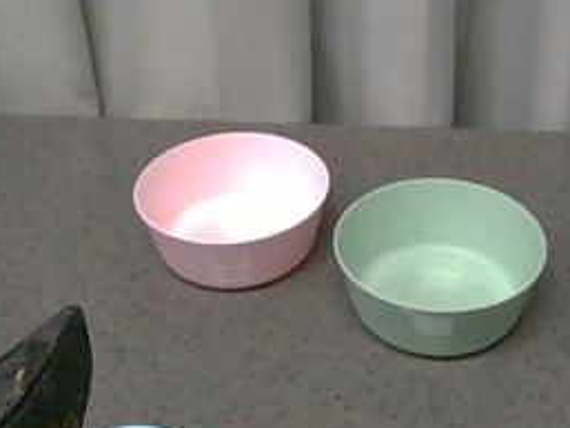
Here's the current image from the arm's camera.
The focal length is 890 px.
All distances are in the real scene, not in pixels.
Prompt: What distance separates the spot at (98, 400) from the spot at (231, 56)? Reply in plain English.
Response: ~295 mm

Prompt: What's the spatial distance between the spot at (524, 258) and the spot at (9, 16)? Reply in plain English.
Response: Looks like 421 mm.

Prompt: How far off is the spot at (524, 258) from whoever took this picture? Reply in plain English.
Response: 496 mm, roughly.

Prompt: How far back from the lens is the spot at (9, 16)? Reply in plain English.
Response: The spot at (9, 16) sits about 671 mm away.

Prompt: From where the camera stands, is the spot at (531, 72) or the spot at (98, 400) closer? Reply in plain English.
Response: The spot at (98, 400) is closest.

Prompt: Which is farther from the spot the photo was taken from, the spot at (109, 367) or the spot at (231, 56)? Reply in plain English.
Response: The spot at (231, 56) is the farther one.

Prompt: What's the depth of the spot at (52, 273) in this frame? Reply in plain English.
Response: 561 mm, roughly.

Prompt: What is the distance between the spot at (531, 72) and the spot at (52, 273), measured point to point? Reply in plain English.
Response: Approximately 383 mm.

